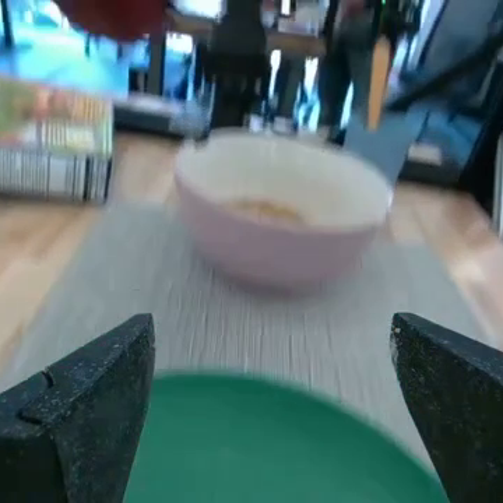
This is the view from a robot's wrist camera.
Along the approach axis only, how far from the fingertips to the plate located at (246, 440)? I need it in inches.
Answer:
4.1 inches
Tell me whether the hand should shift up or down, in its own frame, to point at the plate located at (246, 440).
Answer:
down
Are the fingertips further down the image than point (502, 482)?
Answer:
no
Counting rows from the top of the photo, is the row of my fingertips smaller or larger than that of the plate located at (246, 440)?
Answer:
smaller
